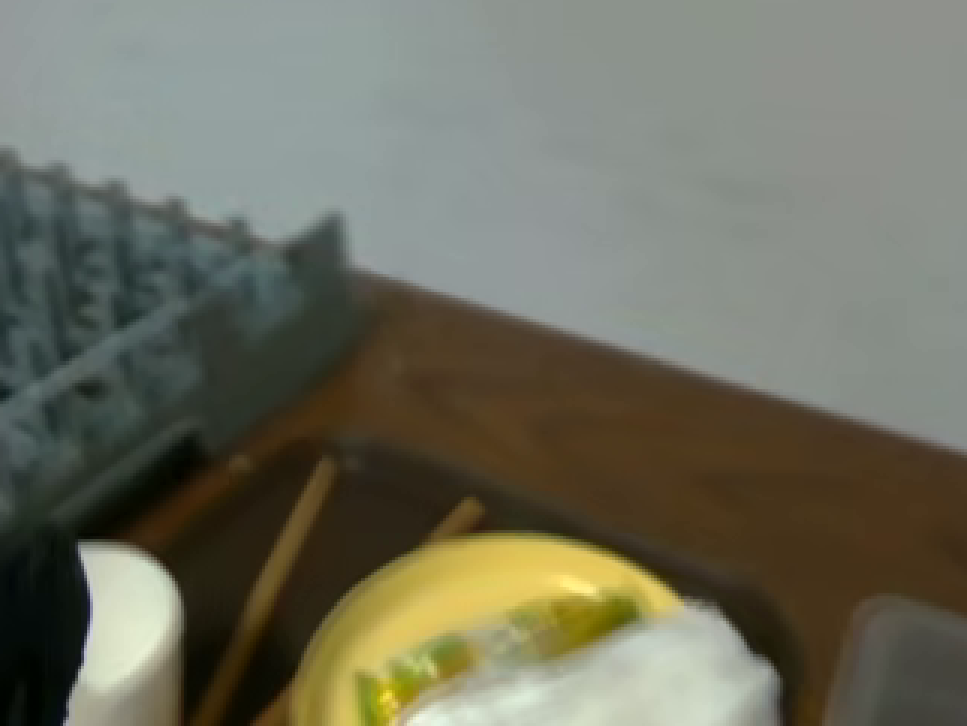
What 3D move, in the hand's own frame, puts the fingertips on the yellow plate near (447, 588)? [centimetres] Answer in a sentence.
You'd move 5.4 cm left, 27.2 cm down and 28.9 cm forward.
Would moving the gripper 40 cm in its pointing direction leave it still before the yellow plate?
no
